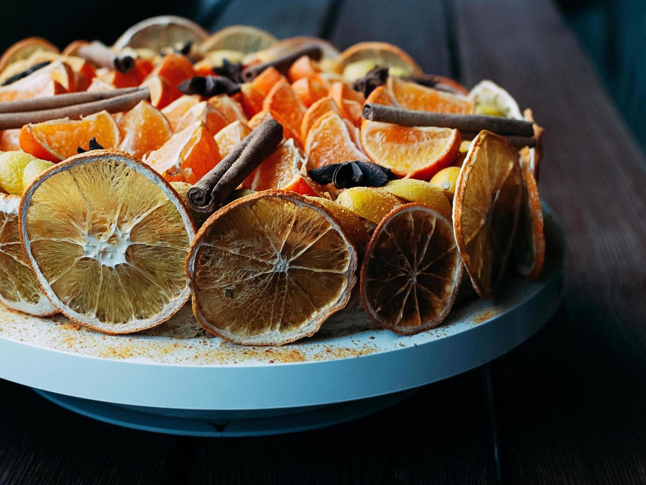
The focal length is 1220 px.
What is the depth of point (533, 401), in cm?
55.6
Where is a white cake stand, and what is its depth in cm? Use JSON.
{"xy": [212, 366], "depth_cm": 47.4}
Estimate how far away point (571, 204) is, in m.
0.764
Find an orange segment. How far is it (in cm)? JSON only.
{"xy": [68, 136], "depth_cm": 55.0}
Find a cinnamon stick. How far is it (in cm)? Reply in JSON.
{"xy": [47, 114], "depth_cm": 56.7}
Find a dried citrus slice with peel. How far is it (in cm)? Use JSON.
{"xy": [108, 242], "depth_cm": 49.4}
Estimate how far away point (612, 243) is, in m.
0.711
